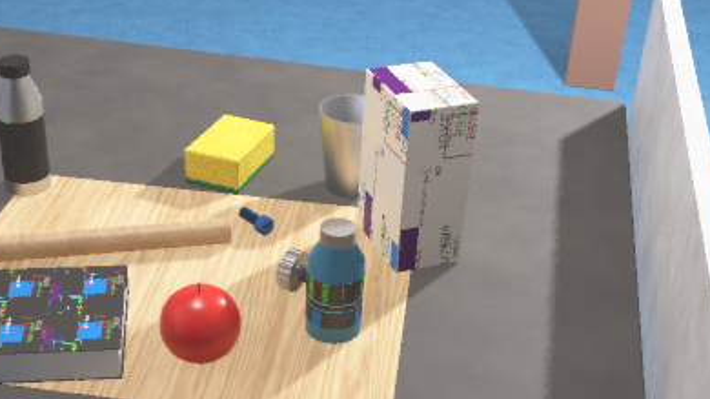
Input: Work out how far the hammer located at (13, 248) is from the camera's viewpoint.
Output: From where the picture was taken, the hammer located at (13, 248) is about 97 cm away.
Input: How far back from the book located at (13, 327) is the cup located at (343, 143) along the optical axis?
Output: The depth offset of the cup located at (343, 143) relative to the book located at (13, 327) is 23 cm.
Input: Distance of the box located at (415, 164) from the lens?
Output: Looking through the camera, the box located at (415, 164) is about 95 cm away.
Input: Between pixel (181, 305) and pixel (233, 159), which is nearer the lens?
Output: In the depth comparison of pixel (233, 159) and pixel (181, 305), the closer one is pixel (181, 305).
Input: Give me the depth of pixel (30, 341).
Output: In camera coordinates, pixel (30, 341) has a depth of 84 cm.
Input: What's the distance between the box located at (415, 164) and the hammer located at (13, 248)?
Output: The straight-line distance between the box located at (415, 164) and the hammer located at (13, 248) is 38 cm.
Input: What's farther from the viewpoint: pixel (472, 177) or pixel (399, 230)?
Output: Checking pixel (472, 177) against pixel (399, 230), the farther from the camera turns out to be pixel (472, 177).
Input: Estimate how far from the lens pixel (22, 252) is.
Output: The z-distance from the camera to pixel (22, 252) is 97 cm.
